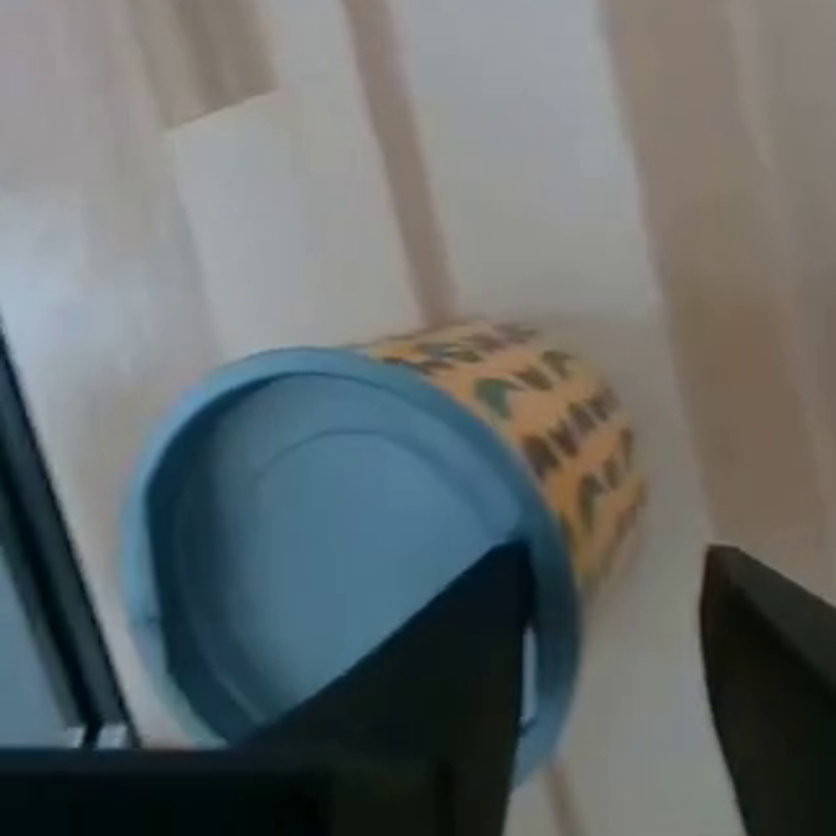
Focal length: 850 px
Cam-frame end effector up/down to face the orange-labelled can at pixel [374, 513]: up
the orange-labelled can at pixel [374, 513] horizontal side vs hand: left
